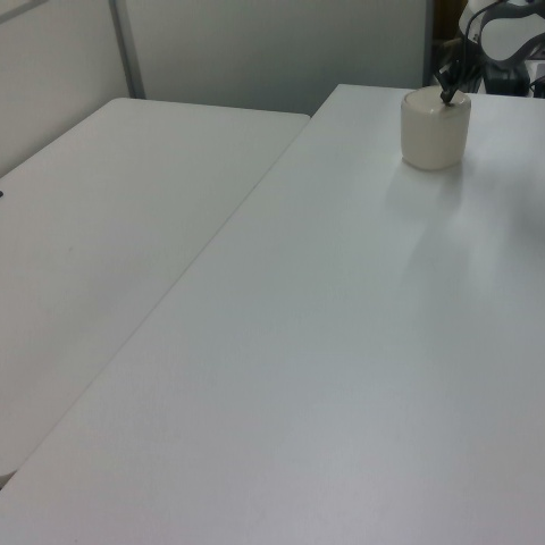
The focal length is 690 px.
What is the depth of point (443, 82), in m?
1.348
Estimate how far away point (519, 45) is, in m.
1.090
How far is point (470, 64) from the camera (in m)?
1.302
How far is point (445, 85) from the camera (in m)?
1.364
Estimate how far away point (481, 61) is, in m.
1.302
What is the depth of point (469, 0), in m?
1.229
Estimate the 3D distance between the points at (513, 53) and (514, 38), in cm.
2.7
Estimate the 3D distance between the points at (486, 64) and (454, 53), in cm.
10.1
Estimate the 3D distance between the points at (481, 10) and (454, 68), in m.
0.141
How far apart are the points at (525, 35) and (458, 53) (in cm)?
23.4
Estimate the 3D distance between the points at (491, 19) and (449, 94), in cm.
30.9
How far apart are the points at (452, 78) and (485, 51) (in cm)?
23.6
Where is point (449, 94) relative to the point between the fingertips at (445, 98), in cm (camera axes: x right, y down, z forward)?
0.2, -0.1, -2.4
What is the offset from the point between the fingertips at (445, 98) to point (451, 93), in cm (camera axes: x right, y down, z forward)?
0.5, -0.2, -3.0
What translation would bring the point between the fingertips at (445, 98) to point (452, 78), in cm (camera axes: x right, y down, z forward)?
0.0, -2.2, -6.5
